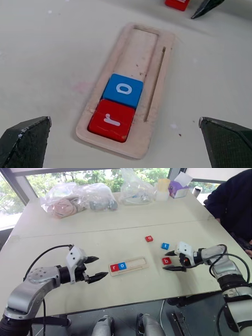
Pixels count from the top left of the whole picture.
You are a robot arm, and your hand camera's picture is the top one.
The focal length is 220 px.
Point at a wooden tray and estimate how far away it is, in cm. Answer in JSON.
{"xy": [151, 90], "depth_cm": 20.3}
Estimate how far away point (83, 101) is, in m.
0.191
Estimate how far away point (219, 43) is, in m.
0.262
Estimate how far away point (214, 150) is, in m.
0.090
